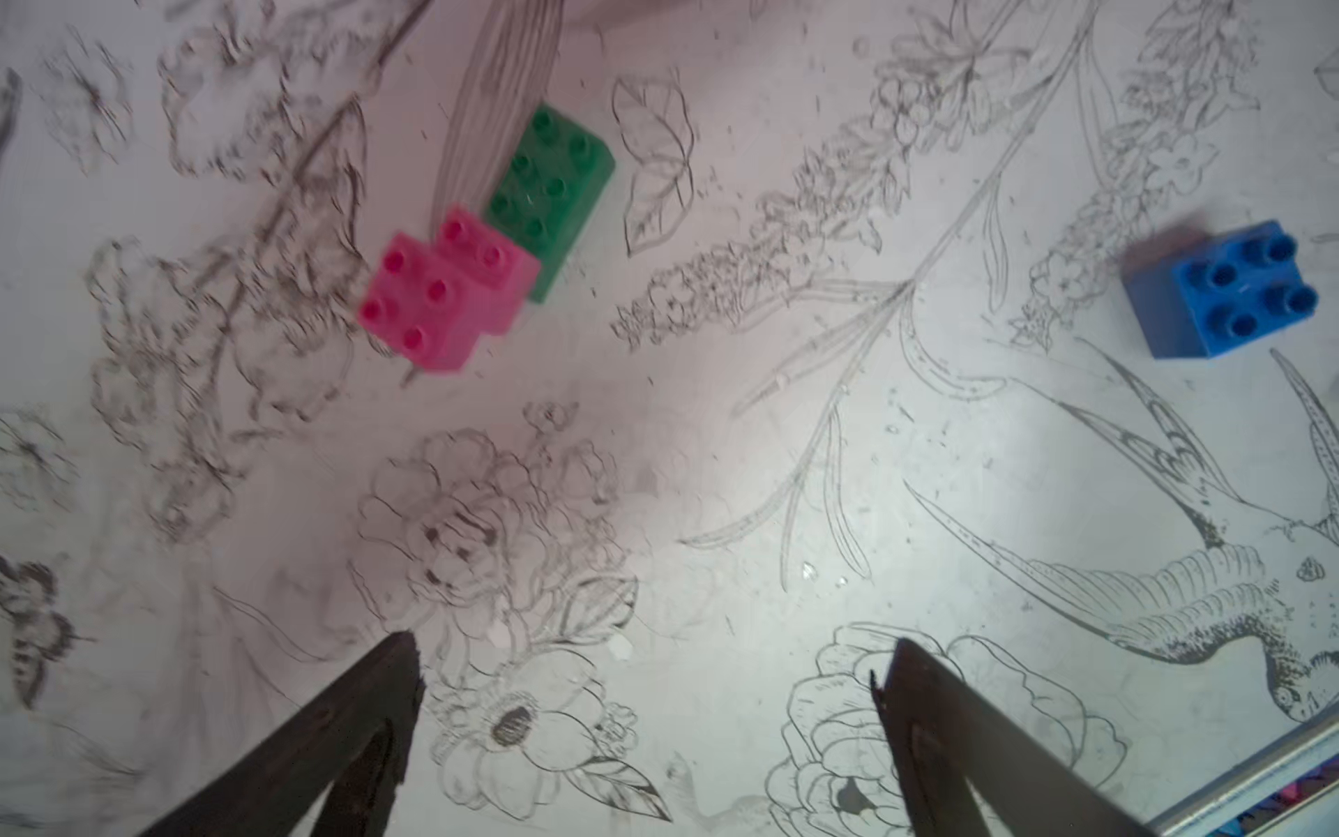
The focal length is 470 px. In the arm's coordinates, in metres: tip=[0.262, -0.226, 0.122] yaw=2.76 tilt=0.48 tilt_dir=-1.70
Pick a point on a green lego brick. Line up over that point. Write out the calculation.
Green lego brick: pixel (560, 169)
Spot straight below the gripper: (681, 532)
Offset right in the picture ≈ -0.044 m
Offset up in the picture ≈ 0.136 m
Picture right, in the arm's axes = (cos(yaw), sin(yaw)) = (cos(2.76), sin(2.76)) = (-0.928, 0.372)
Picture up, in the arm's axes = (-sin(yaw), cos(yaw)) = (-0.372, -0.928)
Move = offset right × picture right + offset up × picture up = -0.044 × (-0.928, 0.372) + 0.136 × (-0.372, -0.928) = (-0.010, -0.143) m
Goal = tip + move = (0.262, -0.226) + (-0.010, -0.143) = (0.252, -0.369) m
Length of the move = √((-0.010)² + (-0.143)²) = 0.143 m
Already lined up (within 0.02 m)? 0.143 ≥ 0.02, so no
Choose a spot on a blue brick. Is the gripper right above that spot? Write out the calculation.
Blue brick: pixel (1188, 291)
Spot straight below the gripper: (681, 532)
Offset right in the picture ≈ 0.170 m
Offset up in the picture ≈ 0.086 m
Picture right, in the arm's axes = (cos(yaw), sin(yaw)) = (cos(2.76), sin(2.76)) = (-0.928, 0.372)
Picture up, in the arm's axes = (-sin(yaw), cos(yaw)) = (-0.372, -0.928)
Move = offset right × picture right + offset up × picture up = 0.170 × (-0.928, 0.372) + 0.086 × (-0.372, -0.928) = (-0.190, -0.017) m
Goal = tip + move = (0.262, -0.226) + (-0.190, -0.017) = (0.072, -0.243) m
Length of the move = √((-0.190)² + (-0.017)²) = 0.191 m
Lined up (within 0.02 m)? 0.191 ≥ 0.02, so no
